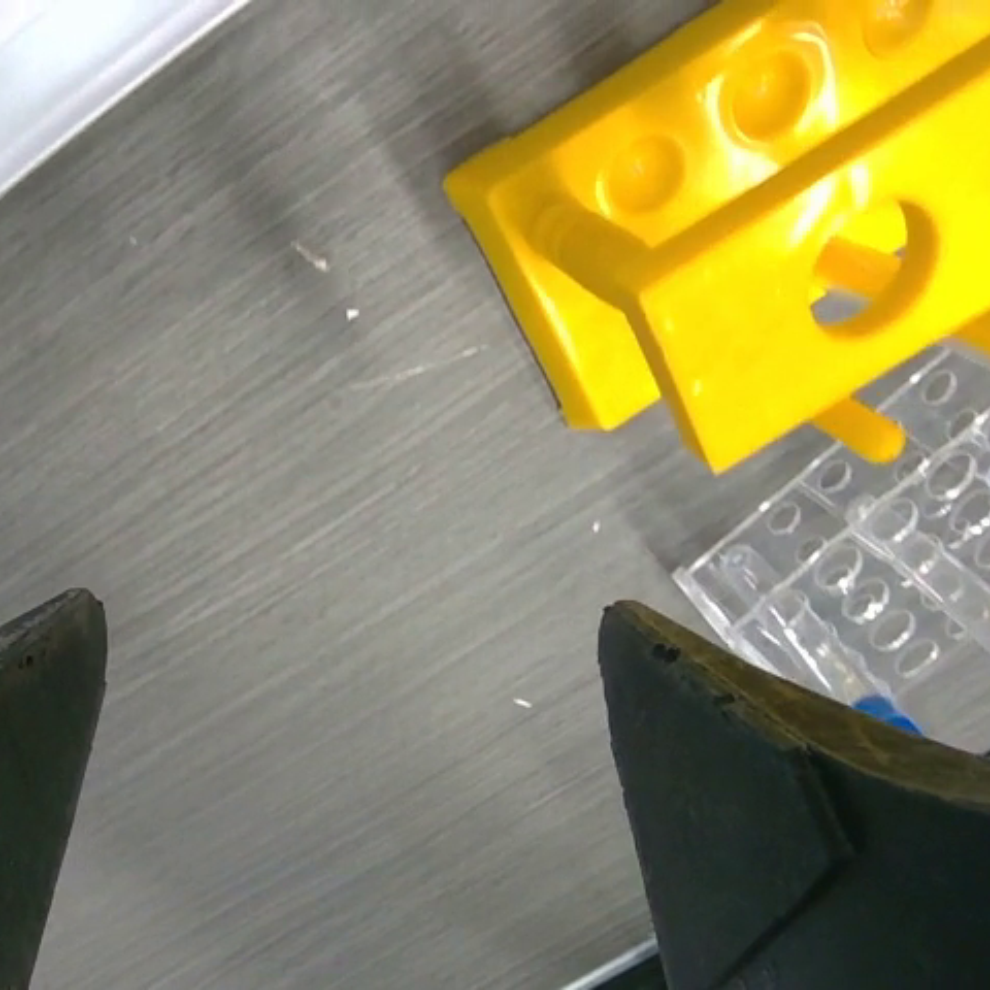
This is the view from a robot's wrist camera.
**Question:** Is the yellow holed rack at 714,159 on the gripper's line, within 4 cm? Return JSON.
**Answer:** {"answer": false}

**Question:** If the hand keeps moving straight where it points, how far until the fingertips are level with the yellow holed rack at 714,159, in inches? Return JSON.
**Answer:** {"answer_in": 4.1}

